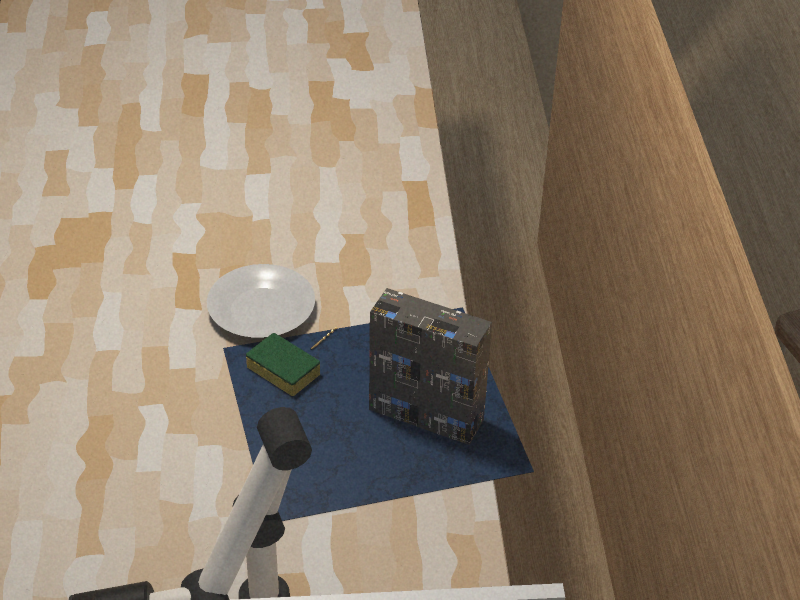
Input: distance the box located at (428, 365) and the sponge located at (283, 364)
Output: 28 centimeters
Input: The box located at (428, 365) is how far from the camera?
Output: 223 centimeters
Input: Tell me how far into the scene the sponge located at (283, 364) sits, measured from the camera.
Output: 238 centimeters
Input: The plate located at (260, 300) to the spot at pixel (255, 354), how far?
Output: 16 centimeters
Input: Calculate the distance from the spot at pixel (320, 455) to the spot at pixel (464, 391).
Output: 25 centimeters
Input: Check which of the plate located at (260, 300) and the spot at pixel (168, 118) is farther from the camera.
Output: the spot at pixel (168, 118)
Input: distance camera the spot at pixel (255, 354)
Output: 240 centimeters
